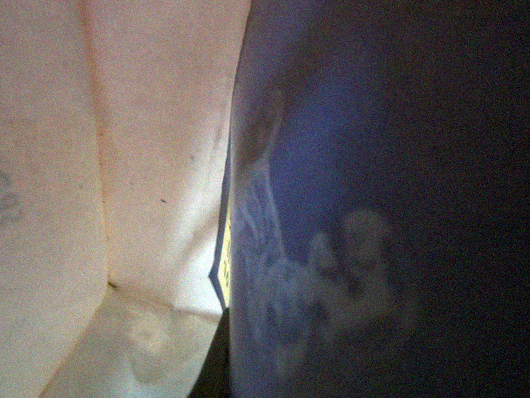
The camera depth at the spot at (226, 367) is 0.065 metres.
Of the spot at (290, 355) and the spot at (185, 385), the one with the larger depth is the spot at (185, 385).
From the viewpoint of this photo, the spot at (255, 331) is 0.071 metres away.
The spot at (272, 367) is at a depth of 0.065 metres.
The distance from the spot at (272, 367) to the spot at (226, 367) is 0.014 metres.
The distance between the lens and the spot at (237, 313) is 0.078 metres.
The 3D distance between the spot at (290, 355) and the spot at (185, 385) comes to 0.155 metres.
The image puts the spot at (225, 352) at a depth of 0.069 metres.
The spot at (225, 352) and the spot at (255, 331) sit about 0.011 metres from each other.
